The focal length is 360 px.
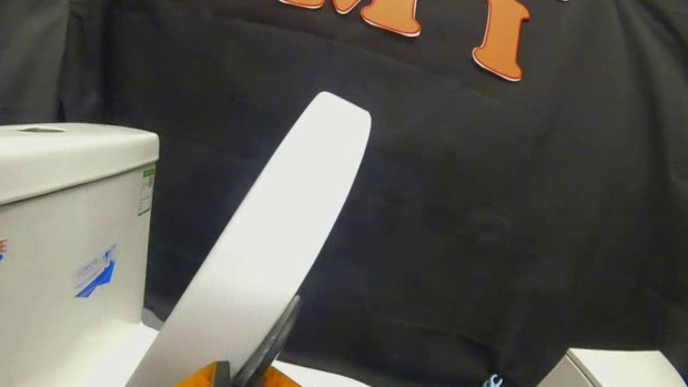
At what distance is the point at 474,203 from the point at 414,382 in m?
0.749

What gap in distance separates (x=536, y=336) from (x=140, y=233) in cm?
133.2

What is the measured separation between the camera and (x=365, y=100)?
95.0cm

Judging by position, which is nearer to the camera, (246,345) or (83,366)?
(246,345)

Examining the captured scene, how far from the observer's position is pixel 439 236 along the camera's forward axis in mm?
1031

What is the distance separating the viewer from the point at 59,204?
24.1cm

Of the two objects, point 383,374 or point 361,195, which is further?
point 383,374

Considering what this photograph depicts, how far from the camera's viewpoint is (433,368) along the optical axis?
113.6cm

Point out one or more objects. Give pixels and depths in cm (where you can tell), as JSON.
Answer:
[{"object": "lid", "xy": [260, 254]}, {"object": "white ceramic toilet", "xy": [17, 297], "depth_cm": 19.3}, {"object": "black cloth wall", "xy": [516, 254], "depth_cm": 104.8}]

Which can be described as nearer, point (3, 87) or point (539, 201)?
point (3, 87)

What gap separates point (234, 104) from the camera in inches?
37.21

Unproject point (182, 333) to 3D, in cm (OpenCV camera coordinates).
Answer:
(-5.8, 6.0, 11.6)

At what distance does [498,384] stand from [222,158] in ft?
4.529

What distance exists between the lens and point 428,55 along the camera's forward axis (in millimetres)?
930

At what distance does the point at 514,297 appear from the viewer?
107.9 centimetres

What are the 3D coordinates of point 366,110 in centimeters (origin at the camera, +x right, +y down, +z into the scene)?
(7.0, -25.3, 95.6)

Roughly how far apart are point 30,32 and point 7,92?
0.229 m

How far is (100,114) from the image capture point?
37.22 inches
